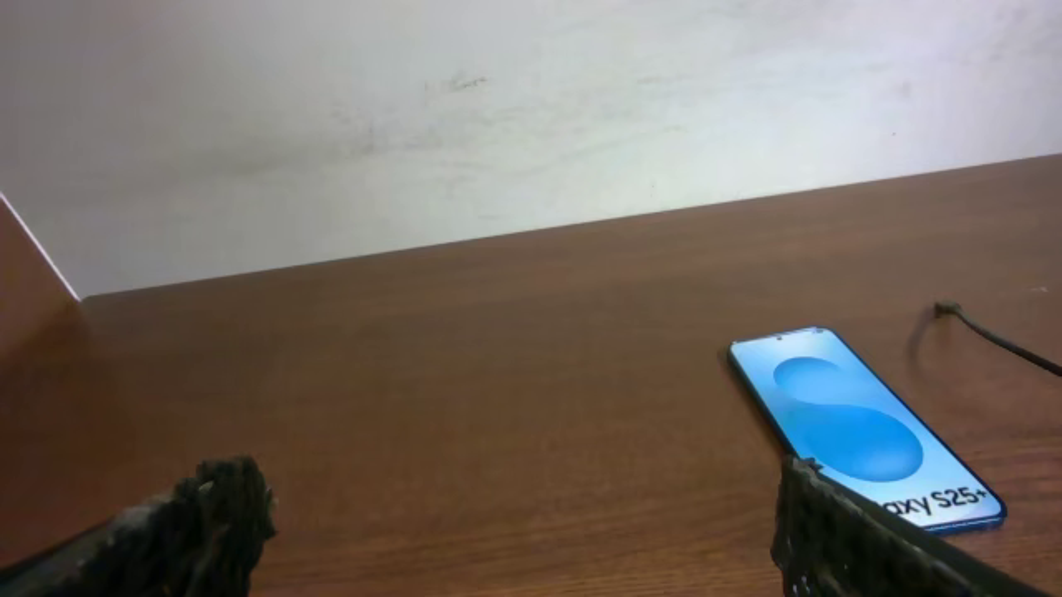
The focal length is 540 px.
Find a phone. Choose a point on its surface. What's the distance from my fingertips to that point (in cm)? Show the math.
Where the fingertips would meet: at (526, 490), depth ≈ 9.5 cm
Phone: at (847, 423), depth ≈ 30.6 cm
Forward = object depth - fingertip depth = 30.6 - 9.5 = 21.1 cm
Right of the fingertips ≈ 18.1 cm
Down from the fingertips ≈ 3.7 cm
Distance = sqrt(forward^2 + right^2 + down^2) = sqrt(21.1^2 + 18.1^2 + 3.7^2) = 28.0 cm
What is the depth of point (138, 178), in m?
0.583
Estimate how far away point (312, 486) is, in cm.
33.5
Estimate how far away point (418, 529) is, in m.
0.296
